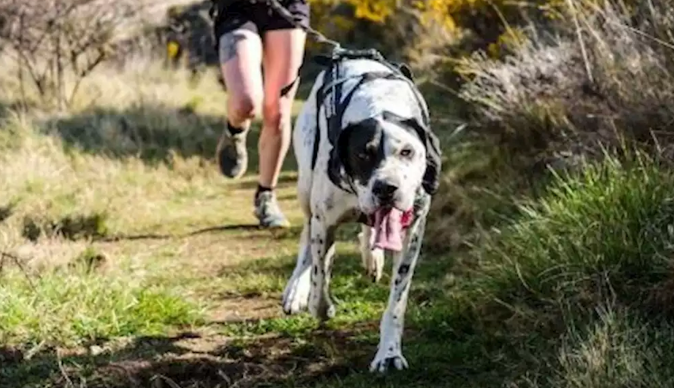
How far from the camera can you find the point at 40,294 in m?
4.54

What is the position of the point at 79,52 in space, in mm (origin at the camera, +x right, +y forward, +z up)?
(-2175, 9779, 1194)

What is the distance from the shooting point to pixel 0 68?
10.1 m

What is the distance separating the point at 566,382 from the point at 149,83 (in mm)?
8313

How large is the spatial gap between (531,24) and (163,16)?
7.44 metres

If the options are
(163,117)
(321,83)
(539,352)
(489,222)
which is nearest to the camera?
(539,352)

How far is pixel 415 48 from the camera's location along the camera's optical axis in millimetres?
12213

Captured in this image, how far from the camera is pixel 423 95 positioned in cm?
982

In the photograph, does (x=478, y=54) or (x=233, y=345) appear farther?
(x=478, y=54)

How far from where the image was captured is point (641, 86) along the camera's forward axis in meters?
5.28

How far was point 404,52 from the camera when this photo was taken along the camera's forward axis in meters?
12.5

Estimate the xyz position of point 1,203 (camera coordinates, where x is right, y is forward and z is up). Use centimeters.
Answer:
(-183, 631, -5)

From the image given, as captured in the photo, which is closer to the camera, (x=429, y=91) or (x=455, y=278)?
(x=455, y=278)

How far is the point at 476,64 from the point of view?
286 inches

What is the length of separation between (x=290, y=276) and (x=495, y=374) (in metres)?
1.51

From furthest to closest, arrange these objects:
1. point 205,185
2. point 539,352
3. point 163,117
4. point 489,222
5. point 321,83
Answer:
point 163,117
point 205,185
point 489,222
point 321,83
point 539,352

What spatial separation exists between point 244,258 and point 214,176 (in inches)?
89.1

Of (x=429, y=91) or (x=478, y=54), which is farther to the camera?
(x=429, y=91)

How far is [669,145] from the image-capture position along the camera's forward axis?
15.4ft

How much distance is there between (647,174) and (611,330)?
1021 millimetres

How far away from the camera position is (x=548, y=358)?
148 inches

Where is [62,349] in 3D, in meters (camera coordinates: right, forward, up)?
(-1.00, 4.21, -0.56)

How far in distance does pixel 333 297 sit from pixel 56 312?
1.21 metres
